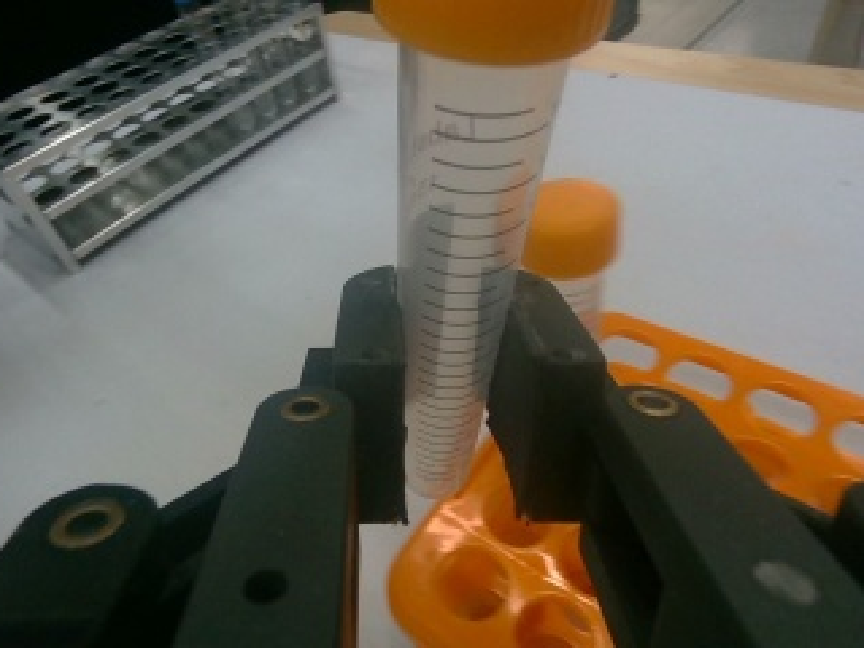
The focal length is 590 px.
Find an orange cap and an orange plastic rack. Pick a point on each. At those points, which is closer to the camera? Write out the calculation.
Orange cap: pixel (571, 241), depth ≈ 11.0 cm
Orange plastic rack: pixel (492, 587), depth ≈ 14.9 cm
Comparison: 11.0 < 14.9
Closer to the camera: orange cap
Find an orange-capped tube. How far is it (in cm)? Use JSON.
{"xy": [487, 47], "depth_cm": 5.2}
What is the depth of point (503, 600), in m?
0.14
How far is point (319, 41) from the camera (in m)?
0.43
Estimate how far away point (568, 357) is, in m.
0.08
